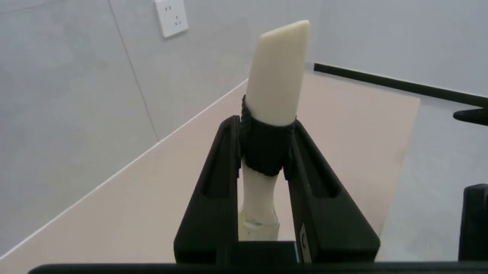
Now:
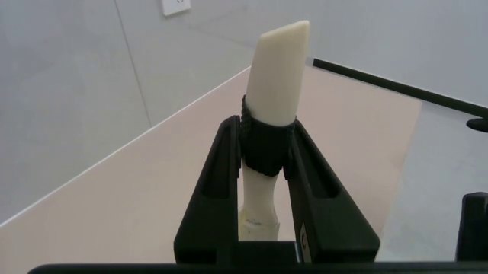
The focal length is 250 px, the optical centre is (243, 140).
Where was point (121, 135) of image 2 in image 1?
[131, 150]
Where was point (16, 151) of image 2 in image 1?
[37, 170]
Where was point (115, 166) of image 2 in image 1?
[126, 179]
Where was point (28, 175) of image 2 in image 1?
[48, 191]
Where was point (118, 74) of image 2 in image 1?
[125, 93]
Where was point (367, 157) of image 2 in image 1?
[367, 157]
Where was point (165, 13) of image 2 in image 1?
[165, 35]
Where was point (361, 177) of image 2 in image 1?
[362, 176]
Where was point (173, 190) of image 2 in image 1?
[181, 199]
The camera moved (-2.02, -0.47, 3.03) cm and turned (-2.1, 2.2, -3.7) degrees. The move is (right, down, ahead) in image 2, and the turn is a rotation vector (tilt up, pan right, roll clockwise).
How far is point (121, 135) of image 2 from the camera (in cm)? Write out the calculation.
Same point in image 1: (131, 150)
Lens distortion: small
Corrected for the turn = (131, 150) rotated by (2.1, -2.2, 3.7) degrees = (119, 133)
Parallax in x = 119 − 121 = -2 px, too small to triangulate
Depth ≈ 56.6 cm
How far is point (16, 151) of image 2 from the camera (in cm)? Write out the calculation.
Same point in image 1: (37, 170)
Lens distortion: small
Corrected for the turn = (37, 170) rotated by (2.1, -2.2, 3.7) degrees = (20, 148)
Parallax in x = 20 − 16 = 4 px, too small to triangulate
Depth ≈ 41.0 cm
